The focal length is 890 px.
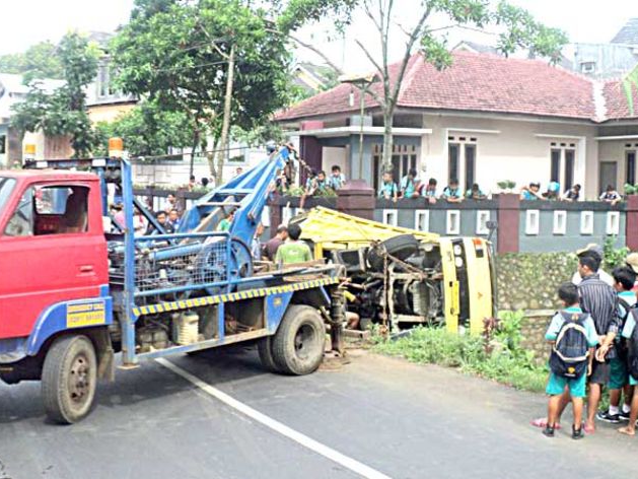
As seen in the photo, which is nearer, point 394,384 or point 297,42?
point 394,384

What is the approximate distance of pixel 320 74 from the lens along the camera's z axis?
63500 millimetres

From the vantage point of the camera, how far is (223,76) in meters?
25.5

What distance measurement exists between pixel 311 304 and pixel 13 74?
56774 millimetres

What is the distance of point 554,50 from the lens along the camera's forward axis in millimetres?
19698

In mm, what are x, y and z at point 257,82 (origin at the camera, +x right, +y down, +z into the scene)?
(-1724, -4367, 24898)

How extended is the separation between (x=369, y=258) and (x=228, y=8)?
10.2 m

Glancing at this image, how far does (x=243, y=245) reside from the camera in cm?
1078

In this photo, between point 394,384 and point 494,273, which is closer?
point 394,384

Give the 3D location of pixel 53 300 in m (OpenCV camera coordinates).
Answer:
(-2.50, 0.58, 8.40)

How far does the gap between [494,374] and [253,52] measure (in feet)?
47.0

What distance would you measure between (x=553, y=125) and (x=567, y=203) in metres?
7.92

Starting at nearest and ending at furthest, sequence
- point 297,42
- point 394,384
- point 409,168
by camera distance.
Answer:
1. point 394,384
2. point 297,42
3. point 409,168

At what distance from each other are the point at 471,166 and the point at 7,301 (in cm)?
2098

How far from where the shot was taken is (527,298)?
19435mm

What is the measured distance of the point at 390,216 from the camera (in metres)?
18.5

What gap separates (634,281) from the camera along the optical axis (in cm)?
900

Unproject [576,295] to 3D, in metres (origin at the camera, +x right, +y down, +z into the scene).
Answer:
(2.40, 0.52, 8.30)

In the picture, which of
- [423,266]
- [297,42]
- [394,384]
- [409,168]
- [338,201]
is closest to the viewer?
[394,384]

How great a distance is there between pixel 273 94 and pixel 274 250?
495 inches

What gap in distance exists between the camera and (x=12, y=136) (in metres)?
44.0

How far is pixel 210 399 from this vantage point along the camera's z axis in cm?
975

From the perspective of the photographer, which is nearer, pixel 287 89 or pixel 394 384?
pixel 394 384
